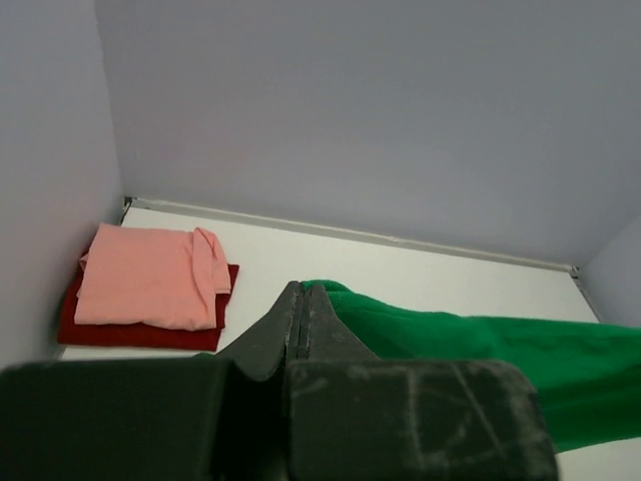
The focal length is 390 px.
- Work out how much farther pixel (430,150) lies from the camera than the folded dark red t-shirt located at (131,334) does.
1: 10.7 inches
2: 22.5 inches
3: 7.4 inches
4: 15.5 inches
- 3
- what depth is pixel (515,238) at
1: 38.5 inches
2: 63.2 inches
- 1
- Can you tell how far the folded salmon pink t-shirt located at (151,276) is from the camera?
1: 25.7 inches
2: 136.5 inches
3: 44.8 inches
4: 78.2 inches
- 1
